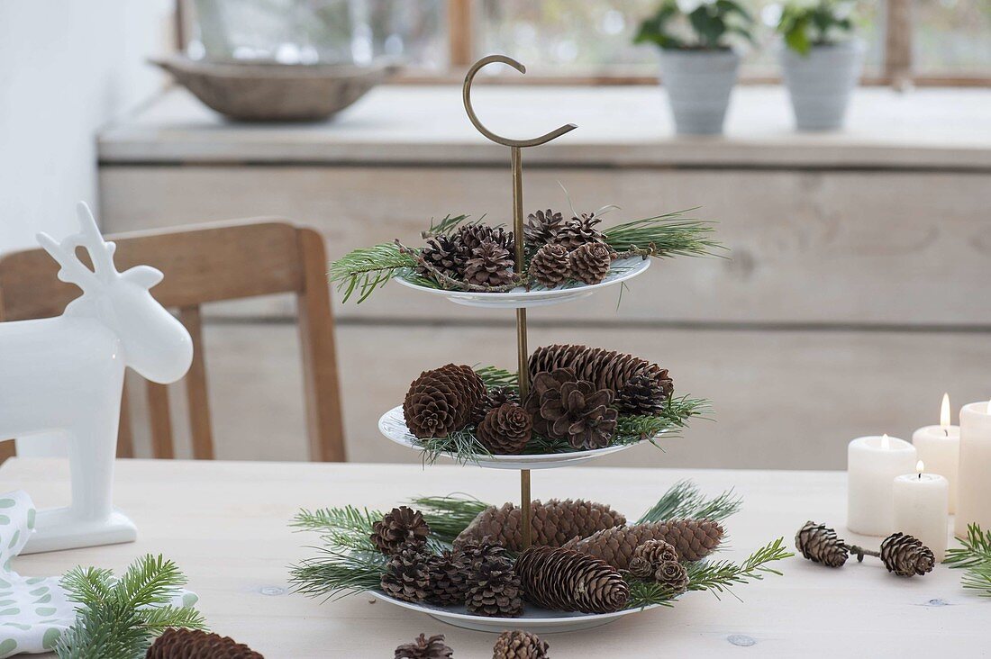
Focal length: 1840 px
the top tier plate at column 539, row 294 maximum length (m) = 0.19
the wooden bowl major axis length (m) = 0.39
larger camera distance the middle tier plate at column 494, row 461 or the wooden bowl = wooden bowl
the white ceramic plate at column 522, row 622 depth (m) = 1.41
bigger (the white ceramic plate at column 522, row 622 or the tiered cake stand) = tiered cake stand
